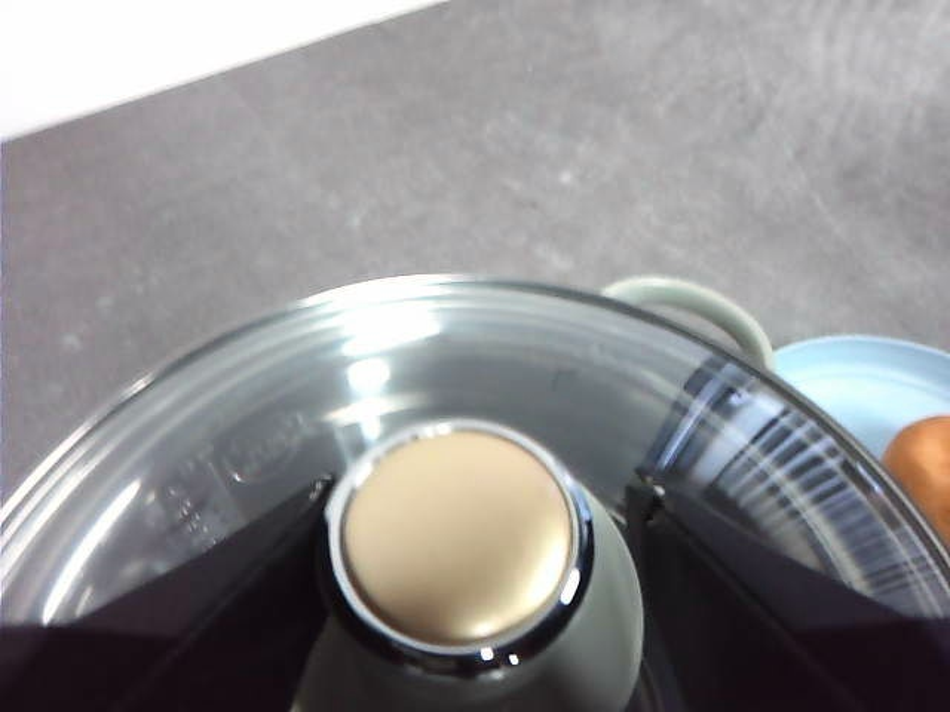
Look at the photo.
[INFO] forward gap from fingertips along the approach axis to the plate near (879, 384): 226 millimeters
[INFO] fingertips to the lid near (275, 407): 109 millimeters
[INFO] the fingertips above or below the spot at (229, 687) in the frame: above
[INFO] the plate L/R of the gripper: right
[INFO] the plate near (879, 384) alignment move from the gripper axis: right 215 millimeters / down 72 millimeters
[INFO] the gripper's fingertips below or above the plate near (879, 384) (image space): below
